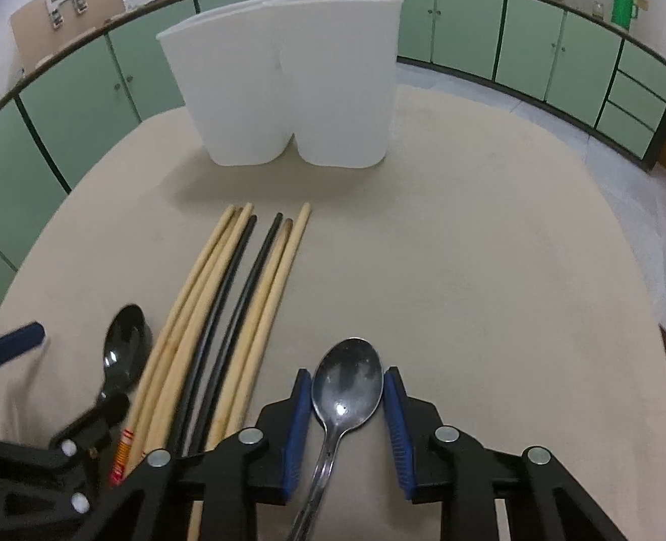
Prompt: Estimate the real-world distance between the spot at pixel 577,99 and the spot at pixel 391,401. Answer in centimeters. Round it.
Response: About 212 cm

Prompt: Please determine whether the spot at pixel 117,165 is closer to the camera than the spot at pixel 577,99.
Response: Yes

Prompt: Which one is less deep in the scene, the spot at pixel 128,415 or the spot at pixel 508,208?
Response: The spot at pixel 128,415

